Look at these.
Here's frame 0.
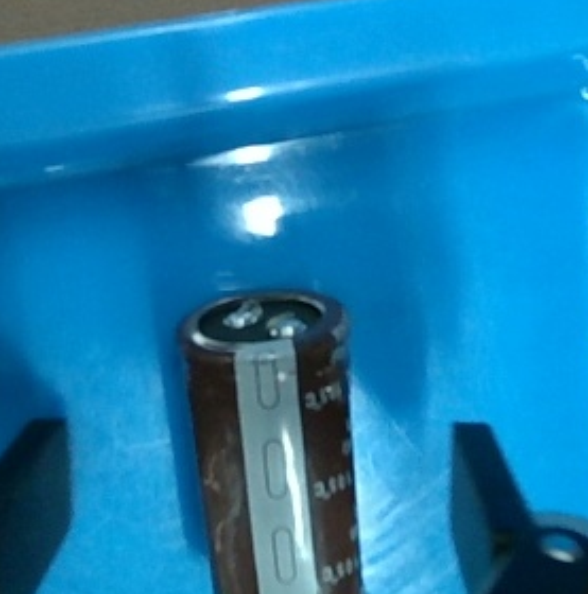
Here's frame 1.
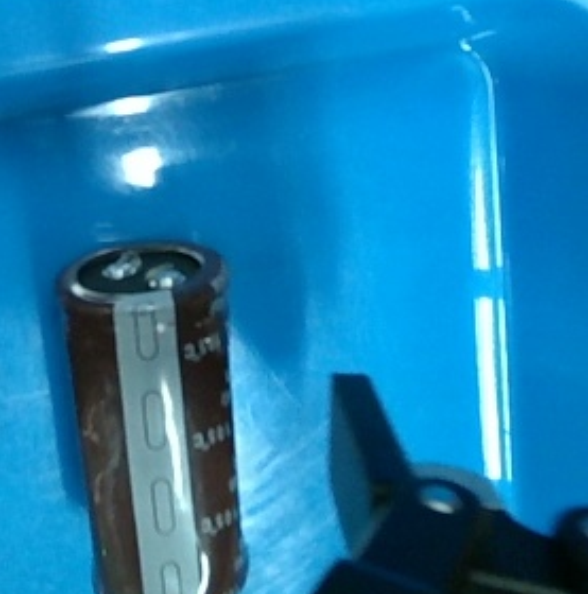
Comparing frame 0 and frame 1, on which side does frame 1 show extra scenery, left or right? right
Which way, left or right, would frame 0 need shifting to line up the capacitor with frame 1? left
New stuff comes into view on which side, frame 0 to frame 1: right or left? right
